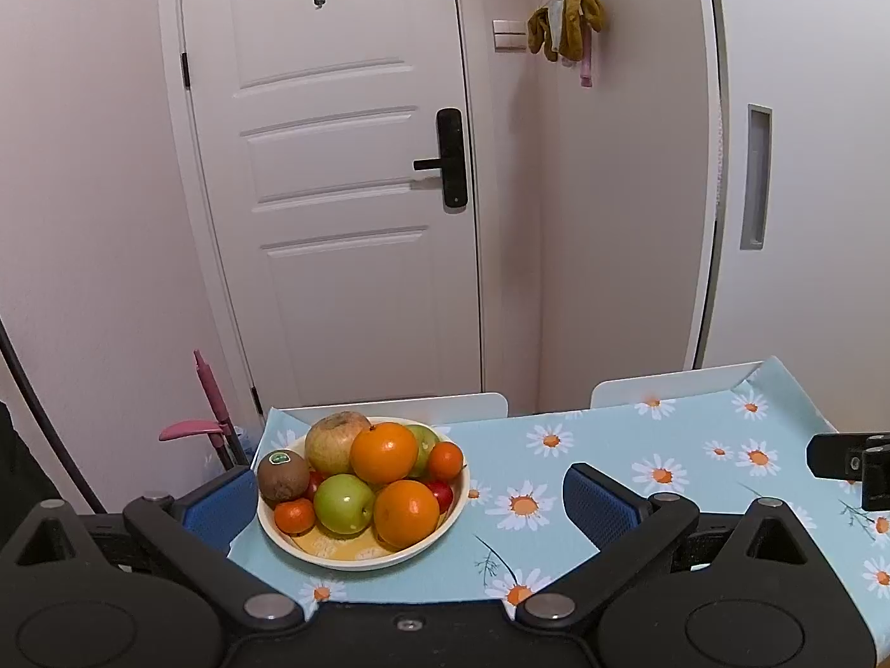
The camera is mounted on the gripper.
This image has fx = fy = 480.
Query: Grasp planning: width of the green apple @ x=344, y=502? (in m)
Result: 0.052
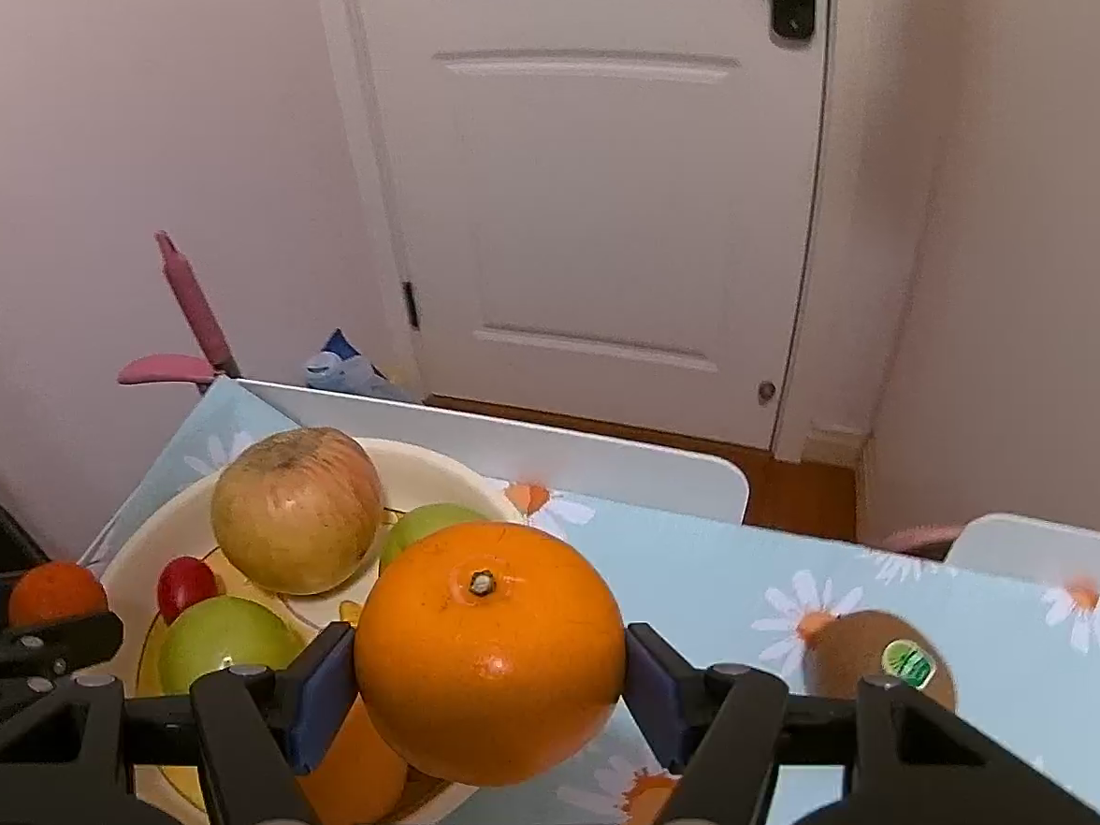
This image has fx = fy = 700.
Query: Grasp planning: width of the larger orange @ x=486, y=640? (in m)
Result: 0.050
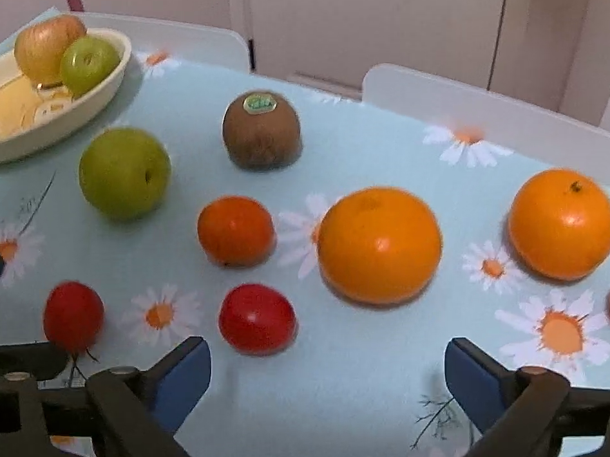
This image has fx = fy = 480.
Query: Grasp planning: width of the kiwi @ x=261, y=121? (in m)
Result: 0.048
